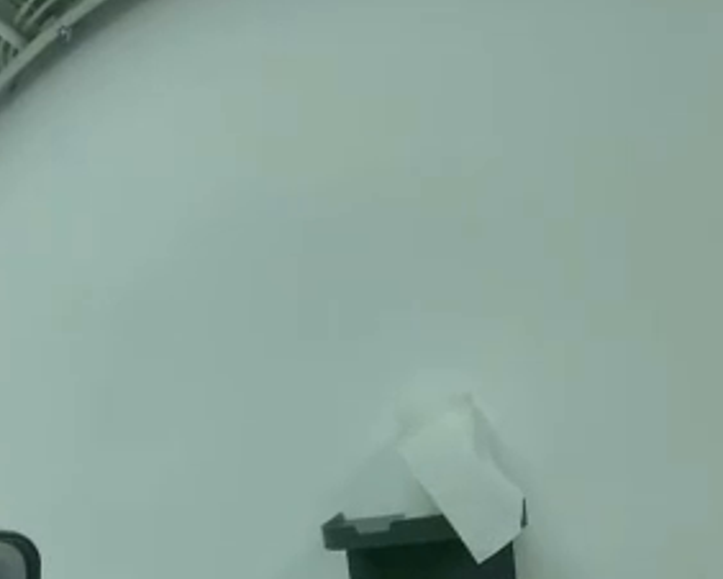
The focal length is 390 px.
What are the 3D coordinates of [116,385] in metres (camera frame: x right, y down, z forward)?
(-0.360, 0.127, 0.488)

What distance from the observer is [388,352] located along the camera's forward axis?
1.440 ft

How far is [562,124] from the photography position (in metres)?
0.53

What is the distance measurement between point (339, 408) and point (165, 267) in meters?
0.35

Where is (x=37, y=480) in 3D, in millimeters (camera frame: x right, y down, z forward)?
(-544, 294, 450)

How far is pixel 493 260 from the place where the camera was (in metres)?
0.47

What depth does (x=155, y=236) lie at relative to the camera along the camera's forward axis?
0.58 m

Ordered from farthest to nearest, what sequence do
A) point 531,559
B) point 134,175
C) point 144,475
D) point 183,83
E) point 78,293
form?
1. point 183,83
2. point 134,175
3. point 78,293
4. point 144,475
5. point 531,559

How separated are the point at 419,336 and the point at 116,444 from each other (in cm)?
44.2

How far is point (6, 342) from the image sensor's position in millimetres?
587

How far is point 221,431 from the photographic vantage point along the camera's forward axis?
0.43 m

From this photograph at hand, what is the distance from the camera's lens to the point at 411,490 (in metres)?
0.37

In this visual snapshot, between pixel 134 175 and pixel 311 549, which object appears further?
pixel 134 175

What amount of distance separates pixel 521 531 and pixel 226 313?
1.419 ft

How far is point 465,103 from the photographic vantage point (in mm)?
567

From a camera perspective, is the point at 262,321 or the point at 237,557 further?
the point at 262,321

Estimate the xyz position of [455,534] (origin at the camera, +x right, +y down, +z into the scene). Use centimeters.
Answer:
(8.4, 18.6, 27.2)

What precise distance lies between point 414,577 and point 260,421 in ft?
0.81

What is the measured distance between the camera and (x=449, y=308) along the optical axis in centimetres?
44.9

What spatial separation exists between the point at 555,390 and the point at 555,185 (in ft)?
0.82

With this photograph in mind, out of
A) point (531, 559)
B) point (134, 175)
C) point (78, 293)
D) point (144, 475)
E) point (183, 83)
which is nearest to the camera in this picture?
point (531, 559)

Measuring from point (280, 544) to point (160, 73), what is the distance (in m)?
0.94

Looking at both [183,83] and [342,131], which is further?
[183,83]
